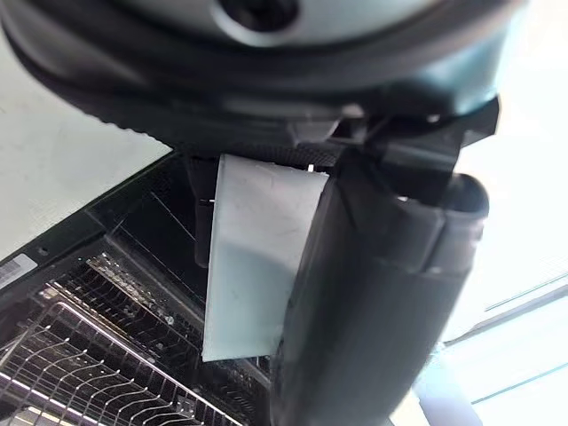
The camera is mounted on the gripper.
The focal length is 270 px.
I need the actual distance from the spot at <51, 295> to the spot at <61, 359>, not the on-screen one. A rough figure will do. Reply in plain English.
The direct distance between the spot at <51, 295> and the spot at <61, 359> works out to 4 in.
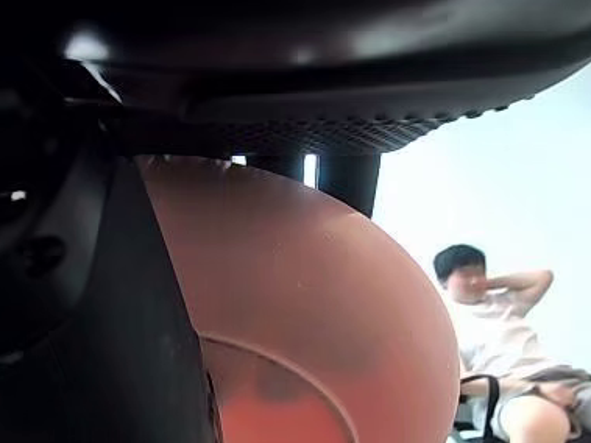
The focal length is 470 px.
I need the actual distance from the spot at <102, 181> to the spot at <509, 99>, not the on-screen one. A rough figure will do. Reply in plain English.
The direct distance between the spot at <102, 181> and the spot at <509, 99> works out to 2 in.
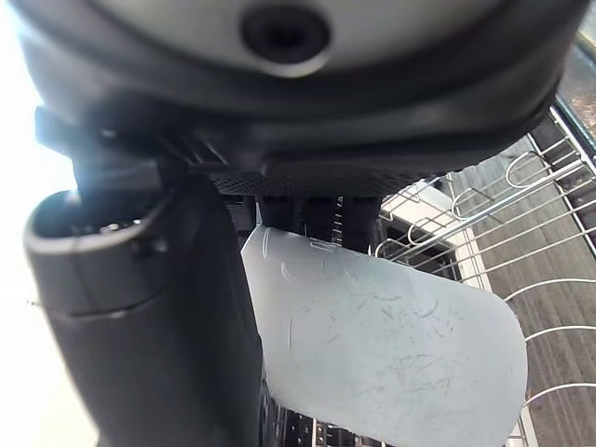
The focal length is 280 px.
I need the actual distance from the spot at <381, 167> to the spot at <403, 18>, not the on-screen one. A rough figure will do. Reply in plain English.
The direct distance between the spot at <381, 167> and the spot at <403, 18> works out to 1 in.
